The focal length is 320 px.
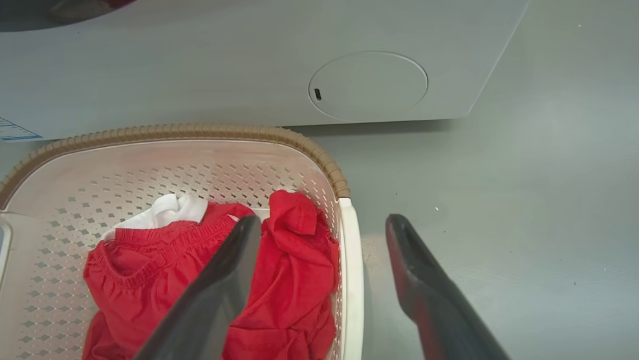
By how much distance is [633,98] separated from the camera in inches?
12.90

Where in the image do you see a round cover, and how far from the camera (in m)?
(368, 85), 0.301 m

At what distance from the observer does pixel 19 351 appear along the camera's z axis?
24.3 cm

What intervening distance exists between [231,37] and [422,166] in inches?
8.56

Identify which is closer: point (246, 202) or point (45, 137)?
point (246, 202)

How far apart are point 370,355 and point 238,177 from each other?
19.7 cm

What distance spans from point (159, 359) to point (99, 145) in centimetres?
27.0

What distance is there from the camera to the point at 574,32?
1.254 feet

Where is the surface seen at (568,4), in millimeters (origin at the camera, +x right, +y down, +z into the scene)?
(315, -223, 404)

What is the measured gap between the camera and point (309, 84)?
0.303 m

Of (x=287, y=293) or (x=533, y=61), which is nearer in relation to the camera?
(x=287, y=293)

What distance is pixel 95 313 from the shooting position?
304 millimetres

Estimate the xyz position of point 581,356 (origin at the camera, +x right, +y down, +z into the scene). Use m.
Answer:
(0.215, 0.143, 0.230)

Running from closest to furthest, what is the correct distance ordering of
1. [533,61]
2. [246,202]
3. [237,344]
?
[237,344]
[246,202]
[533,61]

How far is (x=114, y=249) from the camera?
0.308 meters

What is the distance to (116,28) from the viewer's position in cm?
26.1

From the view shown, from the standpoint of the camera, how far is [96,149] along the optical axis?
0.275 meters

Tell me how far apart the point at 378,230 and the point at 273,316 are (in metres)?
0.134
